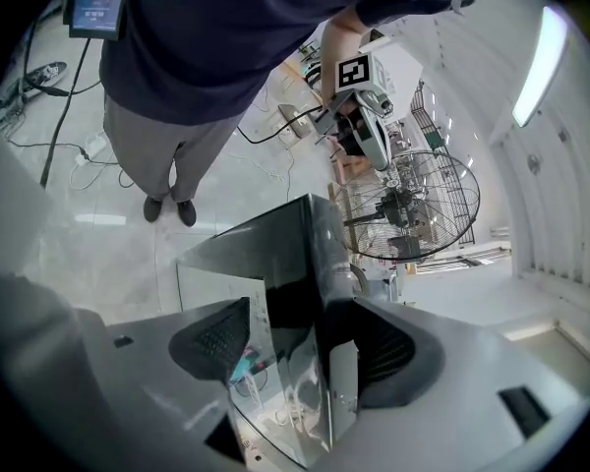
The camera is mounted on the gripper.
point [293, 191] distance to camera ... 169.7 centimetres.
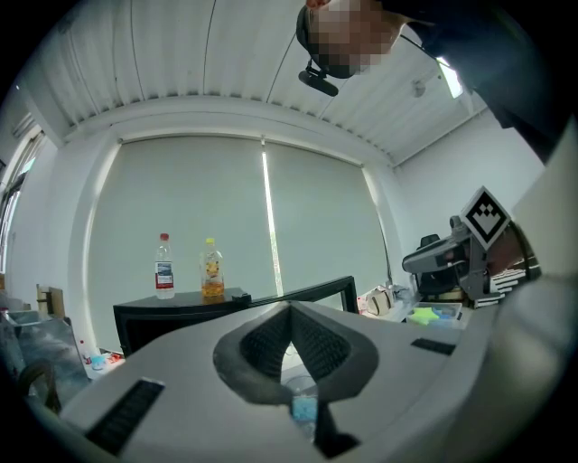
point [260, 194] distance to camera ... 124.6 centimetres.
